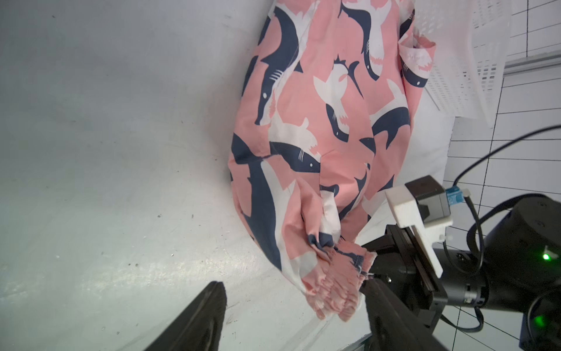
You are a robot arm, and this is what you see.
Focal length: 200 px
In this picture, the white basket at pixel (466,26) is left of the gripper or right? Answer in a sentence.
To reach the white basket at pixel (466,26), the hand has to go right.
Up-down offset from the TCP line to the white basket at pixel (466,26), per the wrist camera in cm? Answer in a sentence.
In end-effector coordinates, the vertical delta from the gripper's pointing axis to the white basket at pixel (466,26) is 13.9 cm up.
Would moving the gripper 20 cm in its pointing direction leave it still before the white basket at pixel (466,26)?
yes
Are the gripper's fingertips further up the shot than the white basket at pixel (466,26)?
No.
